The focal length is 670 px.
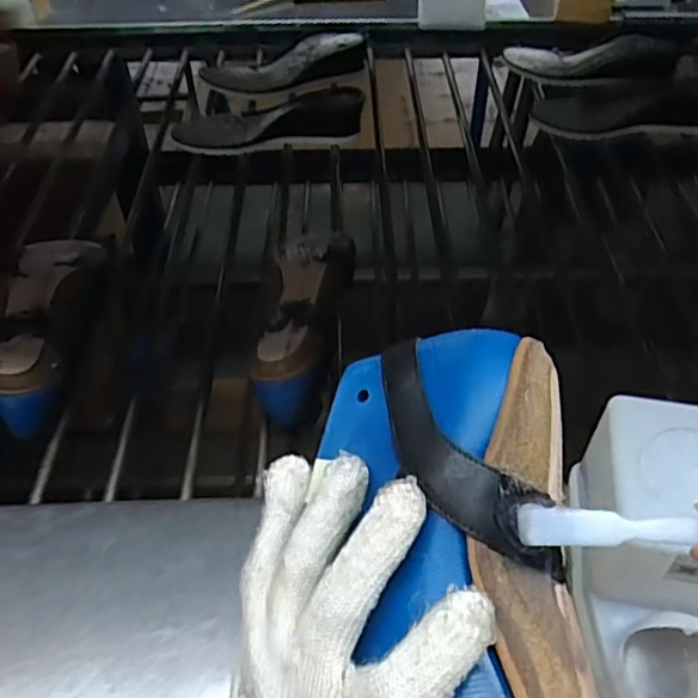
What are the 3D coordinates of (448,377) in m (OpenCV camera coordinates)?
(0.042, 0.012, 0.278)

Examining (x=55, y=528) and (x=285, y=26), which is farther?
(x=285, y=26)

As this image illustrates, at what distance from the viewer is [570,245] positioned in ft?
3.449

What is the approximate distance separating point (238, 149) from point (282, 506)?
760mm

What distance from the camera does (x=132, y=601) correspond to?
1.513 feet

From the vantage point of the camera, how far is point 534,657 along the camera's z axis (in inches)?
9.04

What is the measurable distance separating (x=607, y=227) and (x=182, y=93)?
0.727m

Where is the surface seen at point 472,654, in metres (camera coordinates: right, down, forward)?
(0.041, 0.101, 0.220)

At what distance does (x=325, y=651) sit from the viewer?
0.778 ft

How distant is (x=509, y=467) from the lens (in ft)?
0.827

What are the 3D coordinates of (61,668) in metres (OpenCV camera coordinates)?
(-0.185, 0.206, 0.428)

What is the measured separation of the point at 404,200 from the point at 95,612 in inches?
40.72

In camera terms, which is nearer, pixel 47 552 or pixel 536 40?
pixel 47 552

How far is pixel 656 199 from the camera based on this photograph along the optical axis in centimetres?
97.5

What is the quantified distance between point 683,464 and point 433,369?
214 millimetres

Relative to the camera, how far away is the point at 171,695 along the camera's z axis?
0.422m

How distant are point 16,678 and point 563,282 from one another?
3.133 ft

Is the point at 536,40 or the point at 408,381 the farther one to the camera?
the point at 536,40

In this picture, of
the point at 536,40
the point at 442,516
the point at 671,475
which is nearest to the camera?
the point at 442,516

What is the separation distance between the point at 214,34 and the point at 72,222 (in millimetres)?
561

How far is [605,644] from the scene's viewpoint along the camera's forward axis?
1.327 feet

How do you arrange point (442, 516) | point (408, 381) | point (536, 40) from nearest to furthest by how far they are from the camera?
1. point (442, 516)
2. point (408, 381)
3. point (536, 40)

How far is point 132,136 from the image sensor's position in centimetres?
134.2
